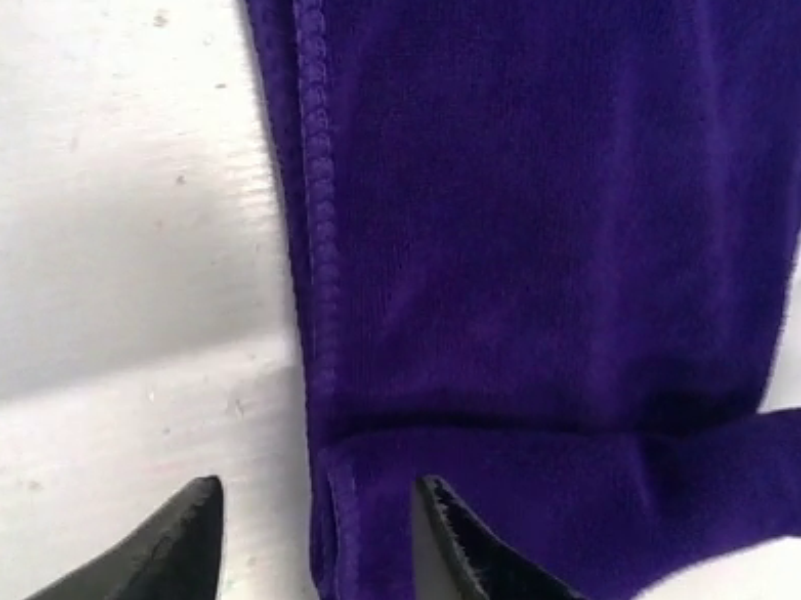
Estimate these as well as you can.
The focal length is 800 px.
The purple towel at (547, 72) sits 10.3 cm from the gripper's fingertips.
